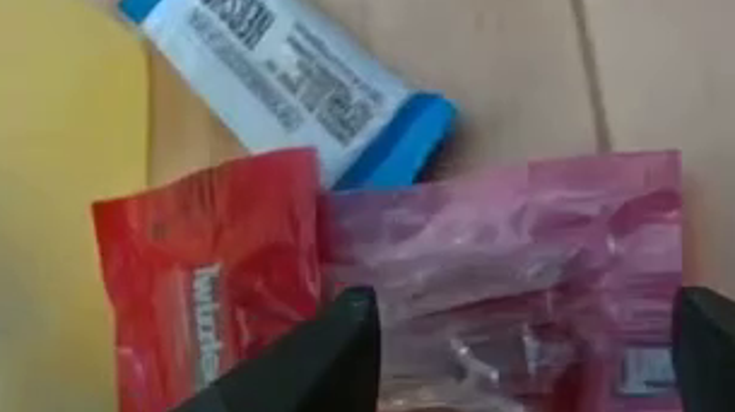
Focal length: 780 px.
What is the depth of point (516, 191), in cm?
12.6
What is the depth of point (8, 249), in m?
0.140
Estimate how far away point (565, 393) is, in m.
0.117
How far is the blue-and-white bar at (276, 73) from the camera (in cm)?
15.4
